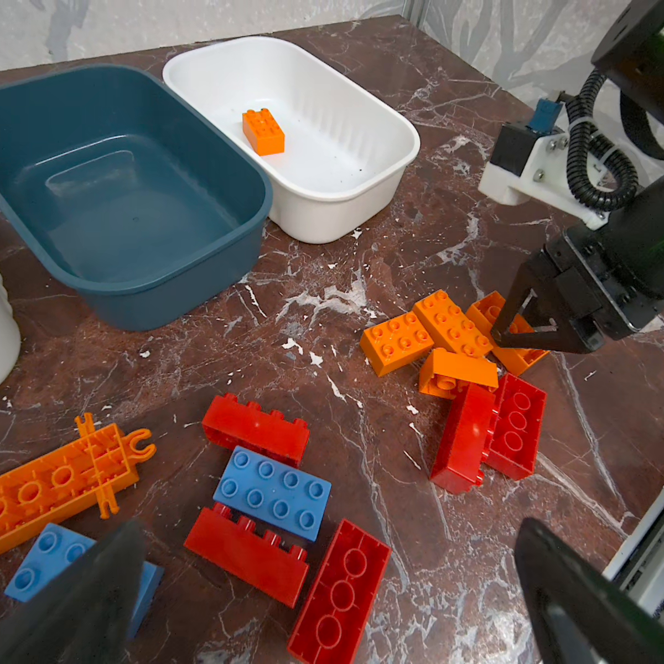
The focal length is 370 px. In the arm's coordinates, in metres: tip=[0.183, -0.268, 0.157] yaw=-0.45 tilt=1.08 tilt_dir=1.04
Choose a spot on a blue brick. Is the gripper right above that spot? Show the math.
Blue brick: at (283, 496)
Where the gripper would land: (289, 578)
Offset right in the image ≈ -0.004 m
Offset up in the image ≈ 0.039 m
Image right, in the arm's axes = (cos(yaw), sin(yaw)) = (cos(-0.45), sin(-0.45)) = (0.900, -0.435)
Image up, in the arm's axes = (-sin(yaw), cos(yaw)) = (0.435, 0.900)
Move = offset right × image right + offset up × image up = -0.004 × (0.900, -0.435) + 0.039 × (0.435, 0.900) = (0.013, 0.037) m
Goal = tip + move = (0.183, -0.268) + (0.013, 0.037) = (0.196, -0.231) m
Distance to move = √(0.013² + 0.037²) = 0.039 m
Lined up (within 0.02 m)? 0.039 ≥ 0.02, so no
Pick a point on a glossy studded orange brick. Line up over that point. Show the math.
Glossy studded orange brick: at (394, 342)
Where the gripper would land: (289, 578)
Offset right in the image ≈ 0.074 m
Offset up in the image ≈ 0.146 m
Image right, in the arm's axes = (cos(yaw), sin(yaw)) = (cos(-0.45), sin(-0.45)) = (0.900, -0.435)
Image up, in the arm's axes = (-sin(yaw), cos(yaw)) = (0.435, 0.900)
Move = offset right × image right + offset up × image up = 0.074 × (0.900, -0.435) + 0.146 × (0.435, 0.900) = (0.130, 0.099) m
Goal = tip + move = (0.183, -0.268) + (0.130, 0.099) = (0.313, -0.169) m
Distance to move = √(0.130² + 0.099²) = 0.163 m
Lined up before the move (within 0.02 m)? 0.163 ≥ 0.02, so no
